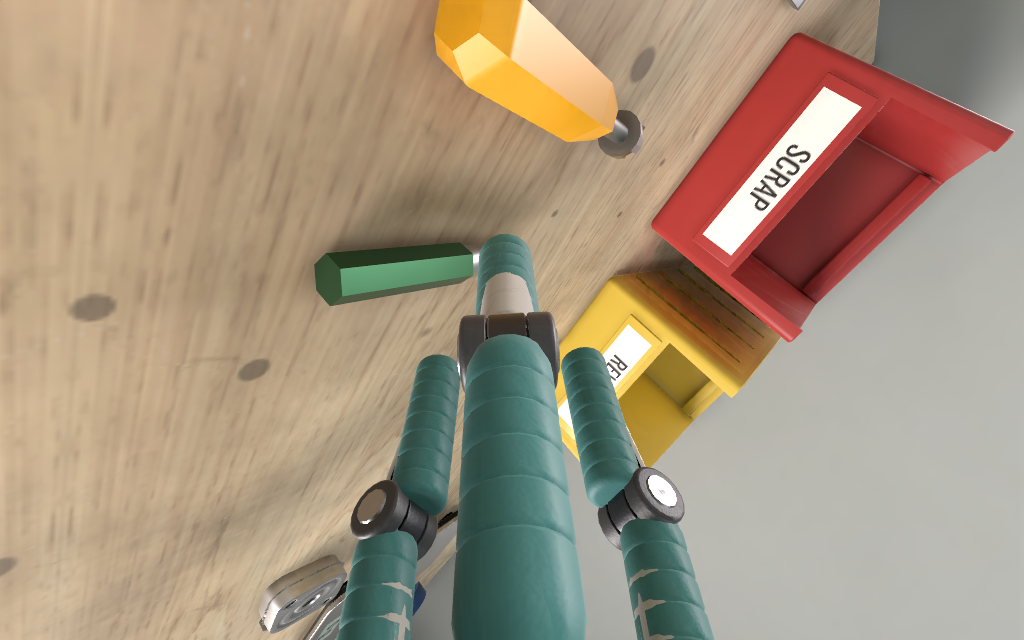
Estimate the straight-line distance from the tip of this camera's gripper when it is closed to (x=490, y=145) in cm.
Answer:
8.4

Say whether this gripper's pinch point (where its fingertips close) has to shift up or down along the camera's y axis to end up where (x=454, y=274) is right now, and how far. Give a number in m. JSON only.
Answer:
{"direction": "up", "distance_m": 0.028}

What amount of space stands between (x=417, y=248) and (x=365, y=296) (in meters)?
0.03

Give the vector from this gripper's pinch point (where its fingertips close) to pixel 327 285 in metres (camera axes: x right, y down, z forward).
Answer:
(-0.058, -0.022, 0.019)

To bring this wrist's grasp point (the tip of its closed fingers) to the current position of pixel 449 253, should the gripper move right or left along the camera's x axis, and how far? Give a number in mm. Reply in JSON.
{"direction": "left", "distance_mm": 24}

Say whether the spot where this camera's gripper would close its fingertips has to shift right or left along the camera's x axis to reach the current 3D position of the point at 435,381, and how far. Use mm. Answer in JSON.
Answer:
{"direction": "left", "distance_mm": 21}

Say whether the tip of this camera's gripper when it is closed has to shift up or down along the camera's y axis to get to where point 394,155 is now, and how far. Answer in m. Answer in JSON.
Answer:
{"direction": "up", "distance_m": 0.061}

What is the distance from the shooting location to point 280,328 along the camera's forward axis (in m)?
0.16

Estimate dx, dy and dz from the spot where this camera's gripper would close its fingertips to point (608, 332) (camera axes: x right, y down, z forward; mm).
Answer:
(78, -1, 248)

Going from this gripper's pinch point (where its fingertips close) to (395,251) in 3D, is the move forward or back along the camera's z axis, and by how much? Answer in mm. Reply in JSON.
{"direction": "forward", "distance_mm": 35}

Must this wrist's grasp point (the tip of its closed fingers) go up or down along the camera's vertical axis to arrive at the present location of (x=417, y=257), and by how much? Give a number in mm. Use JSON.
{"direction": "up", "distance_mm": 33}

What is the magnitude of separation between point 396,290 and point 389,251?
0.045 ft

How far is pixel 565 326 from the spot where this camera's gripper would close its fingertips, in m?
0.26

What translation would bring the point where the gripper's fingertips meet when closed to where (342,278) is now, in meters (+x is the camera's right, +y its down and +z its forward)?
(-0.052, -0.023, 0.014)

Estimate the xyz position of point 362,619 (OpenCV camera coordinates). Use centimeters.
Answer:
(-2.8, 5.6, 8.9)

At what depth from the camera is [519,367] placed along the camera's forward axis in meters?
0.07

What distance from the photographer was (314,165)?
5.06 inches

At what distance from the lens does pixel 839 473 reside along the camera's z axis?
1.791 ft

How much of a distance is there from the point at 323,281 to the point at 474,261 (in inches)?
2.44

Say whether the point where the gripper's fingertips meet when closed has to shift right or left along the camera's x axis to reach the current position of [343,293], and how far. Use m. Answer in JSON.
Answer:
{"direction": "left", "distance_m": 0.052}
